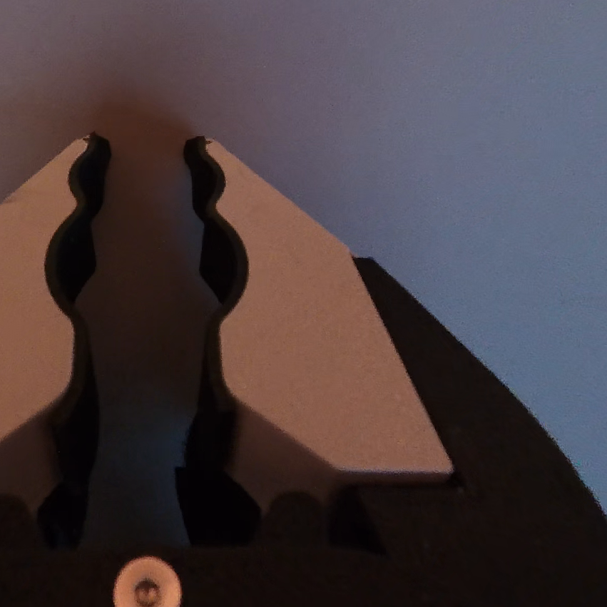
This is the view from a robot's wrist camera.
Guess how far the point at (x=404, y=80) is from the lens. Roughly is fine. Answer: Approximately 17 centimetres.
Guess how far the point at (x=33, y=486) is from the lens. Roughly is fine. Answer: Approximately 7 centimetres.
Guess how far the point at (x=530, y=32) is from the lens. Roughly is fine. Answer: Approximately 18 centimetres.
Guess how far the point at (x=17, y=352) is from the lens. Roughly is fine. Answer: Approximately 7 centimetres.
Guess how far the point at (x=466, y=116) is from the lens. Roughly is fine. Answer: Approximately 17 centimetres.
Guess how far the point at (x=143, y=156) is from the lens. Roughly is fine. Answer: Approximately 15 centimetres.
